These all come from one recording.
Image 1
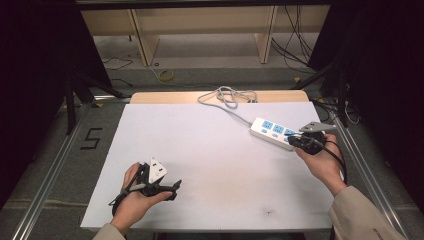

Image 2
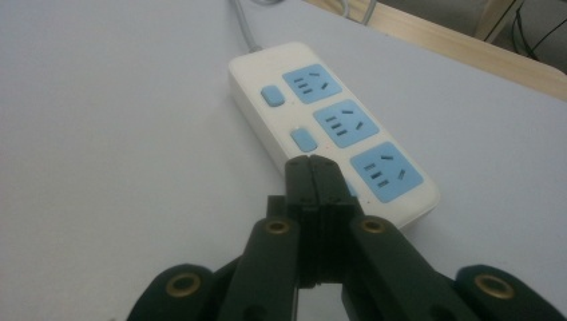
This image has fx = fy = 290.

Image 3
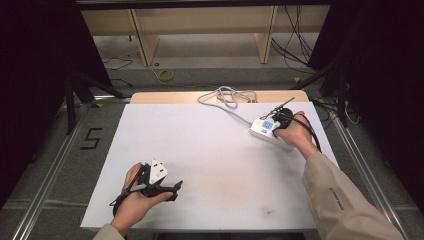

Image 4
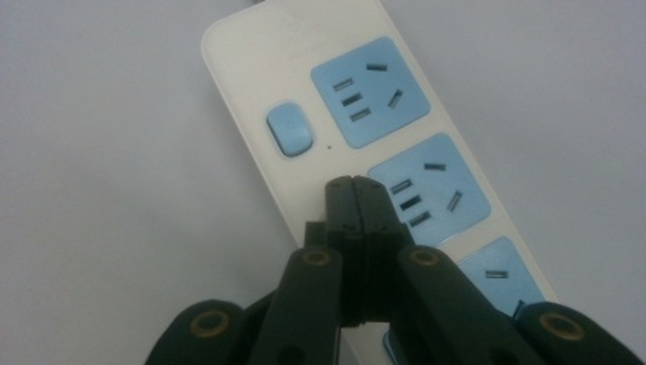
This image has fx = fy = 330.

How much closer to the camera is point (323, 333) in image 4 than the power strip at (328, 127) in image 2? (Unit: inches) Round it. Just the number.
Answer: 5
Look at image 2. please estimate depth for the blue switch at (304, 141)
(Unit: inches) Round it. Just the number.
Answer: 7
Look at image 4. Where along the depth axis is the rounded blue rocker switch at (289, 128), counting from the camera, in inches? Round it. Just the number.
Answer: 4
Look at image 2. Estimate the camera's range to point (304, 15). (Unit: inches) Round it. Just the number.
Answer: 12
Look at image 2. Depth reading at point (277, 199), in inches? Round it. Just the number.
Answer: 3
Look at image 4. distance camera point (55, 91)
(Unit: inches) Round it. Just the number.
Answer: 6
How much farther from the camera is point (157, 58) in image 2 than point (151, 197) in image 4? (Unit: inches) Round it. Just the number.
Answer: 5
